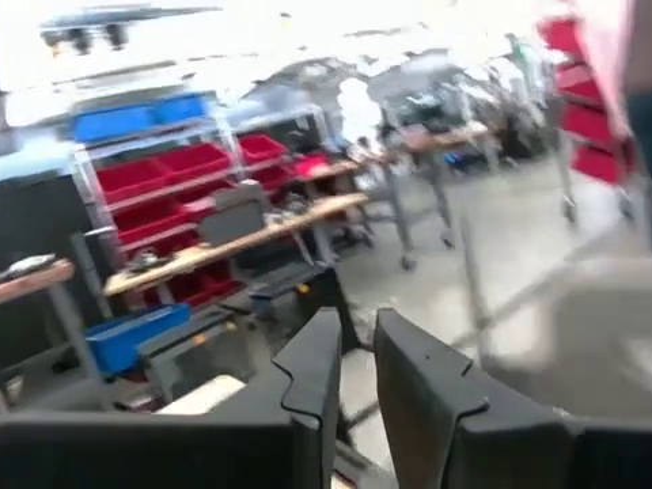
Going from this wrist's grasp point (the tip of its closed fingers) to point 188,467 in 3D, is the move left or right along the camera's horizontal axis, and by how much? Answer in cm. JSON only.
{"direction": "left", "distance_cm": 1.9}

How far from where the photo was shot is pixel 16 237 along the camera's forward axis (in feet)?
11.820

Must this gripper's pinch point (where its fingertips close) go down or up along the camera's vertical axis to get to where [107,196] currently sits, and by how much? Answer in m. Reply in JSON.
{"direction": "up", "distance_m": 0.387}

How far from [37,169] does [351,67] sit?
3.536 m

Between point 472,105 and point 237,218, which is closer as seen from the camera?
point 237,218

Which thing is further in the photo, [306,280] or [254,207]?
[254,207]

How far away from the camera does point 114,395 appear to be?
2356 millimetres

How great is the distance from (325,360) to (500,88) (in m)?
5.996

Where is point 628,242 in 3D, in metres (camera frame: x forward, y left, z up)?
(2.810, -1.930, 0.013)

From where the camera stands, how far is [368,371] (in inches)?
88.85

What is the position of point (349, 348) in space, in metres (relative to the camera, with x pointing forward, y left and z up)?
(2.586, -0.139, -0.614)

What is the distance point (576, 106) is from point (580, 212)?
2.987 feet

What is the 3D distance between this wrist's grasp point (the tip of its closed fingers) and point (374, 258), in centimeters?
425.5

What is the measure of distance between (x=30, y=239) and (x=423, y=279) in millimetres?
3297

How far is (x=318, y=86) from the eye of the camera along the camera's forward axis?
5.174 m

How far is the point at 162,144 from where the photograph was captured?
12.142 feet

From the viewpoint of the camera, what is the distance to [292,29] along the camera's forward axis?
4.963m

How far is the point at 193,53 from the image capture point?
180.27 inches

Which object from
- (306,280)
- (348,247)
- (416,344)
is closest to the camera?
(416,344)

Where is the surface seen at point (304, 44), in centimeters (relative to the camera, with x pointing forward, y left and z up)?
(504.5, 24.7, 232.5)

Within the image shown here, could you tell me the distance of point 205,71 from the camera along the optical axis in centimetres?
474.7

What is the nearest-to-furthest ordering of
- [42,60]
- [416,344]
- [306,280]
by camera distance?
[416,344], [306,280], [42,60]

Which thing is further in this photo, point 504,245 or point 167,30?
point 167,30

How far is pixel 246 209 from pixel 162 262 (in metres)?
0.666

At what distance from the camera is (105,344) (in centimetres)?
226.2

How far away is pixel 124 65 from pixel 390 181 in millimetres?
2893

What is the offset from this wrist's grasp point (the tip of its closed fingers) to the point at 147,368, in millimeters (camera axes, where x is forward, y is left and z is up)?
(1865, 828, -551)
